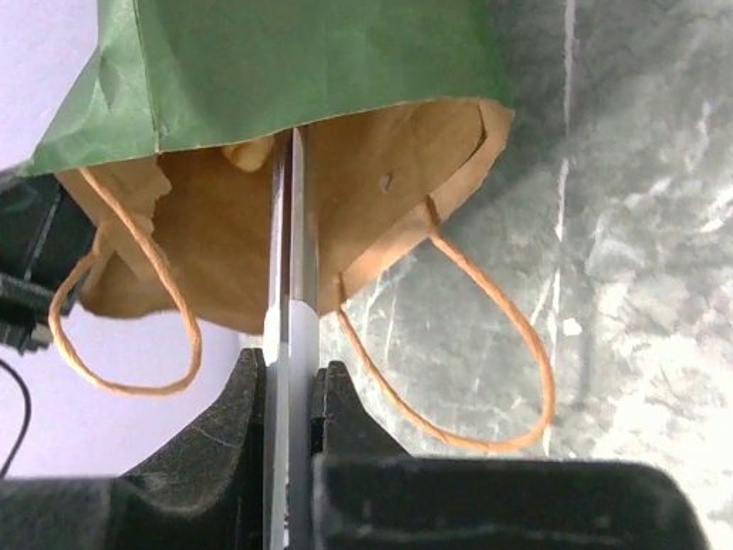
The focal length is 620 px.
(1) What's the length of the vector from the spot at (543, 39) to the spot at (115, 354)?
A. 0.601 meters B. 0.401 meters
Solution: A
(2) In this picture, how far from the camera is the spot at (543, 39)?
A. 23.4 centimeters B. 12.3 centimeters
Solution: A
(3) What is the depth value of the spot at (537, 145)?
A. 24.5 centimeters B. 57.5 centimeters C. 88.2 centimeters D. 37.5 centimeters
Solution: A
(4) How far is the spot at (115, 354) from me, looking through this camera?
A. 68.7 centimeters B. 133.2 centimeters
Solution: A
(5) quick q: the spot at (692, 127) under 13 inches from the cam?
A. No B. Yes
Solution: B
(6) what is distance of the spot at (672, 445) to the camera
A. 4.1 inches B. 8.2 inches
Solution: B
